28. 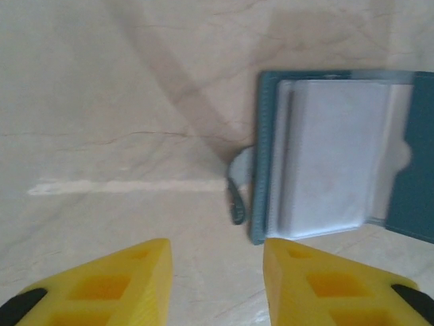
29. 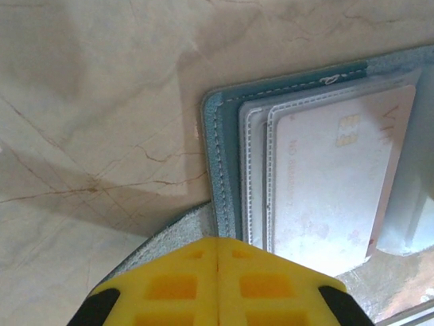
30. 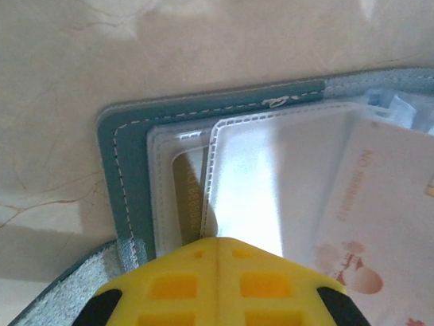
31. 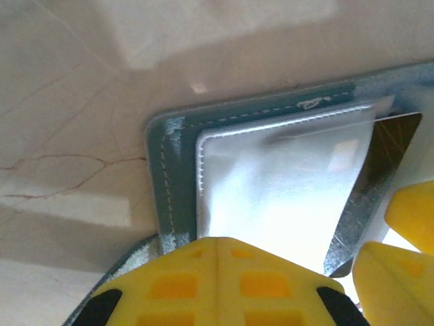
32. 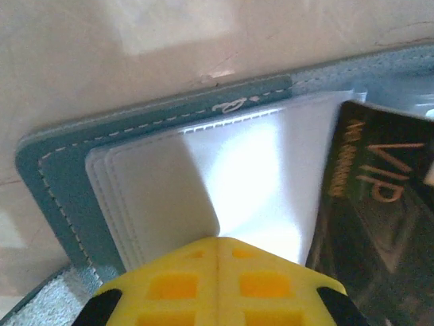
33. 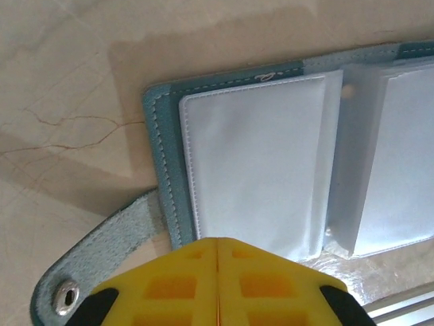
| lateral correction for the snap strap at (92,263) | Left |
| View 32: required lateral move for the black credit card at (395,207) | Right |
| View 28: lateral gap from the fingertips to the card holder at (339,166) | 7.2 cm right |
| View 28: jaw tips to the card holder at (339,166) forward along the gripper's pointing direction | 8.8 cm |
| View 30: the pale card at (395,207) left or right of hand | Right |
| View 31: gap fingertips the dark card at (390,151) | 6.2 cm |
